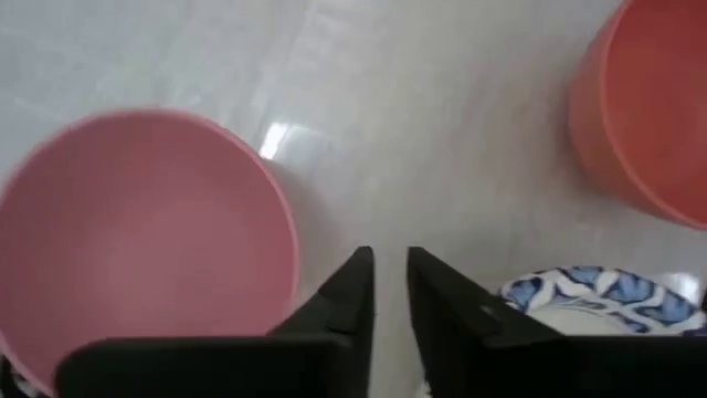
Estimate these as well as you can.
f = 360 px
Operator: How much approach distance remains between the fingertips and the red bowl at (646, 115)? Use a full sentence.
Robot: To be level with the red bowl at (646, 115), the gripper must still advance 15.1 centimetres.
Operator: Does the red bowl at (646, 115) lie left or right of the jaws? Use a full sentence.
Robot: In the photo, the red bowl at (646, 115) is found to the right of the gripper.
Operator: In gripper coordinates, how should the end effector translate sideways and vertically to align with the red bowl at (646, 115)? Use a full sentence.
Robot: To center the red bowl at (646, 115) on the tool axis, the gripper moves 18.7 centimetres to the right and 2.8 centimetres up.
